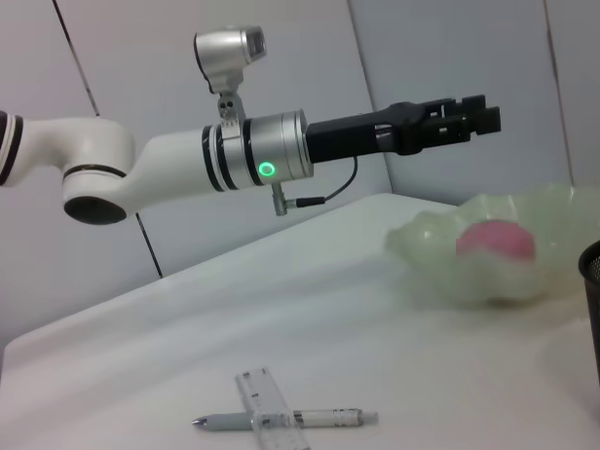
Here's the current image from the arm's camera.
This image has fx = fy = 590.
Prompt: From this vantage point, how far off is the spot at pixel column 101, row 386?
Response: About 58.4 cm.

Prompt: Camera-to-spot at pixel column 342, row 338 range?
Response: About 54.0 cm.

Prompt: Please report the distance between the lens and the spot at pixel column 131, row 79.
Response: It's 81.1 cm away.

Prompt: From this vantage point, how far off is the spot at pixel column 172, row 52?
Response: 82.3 cm, roughly.

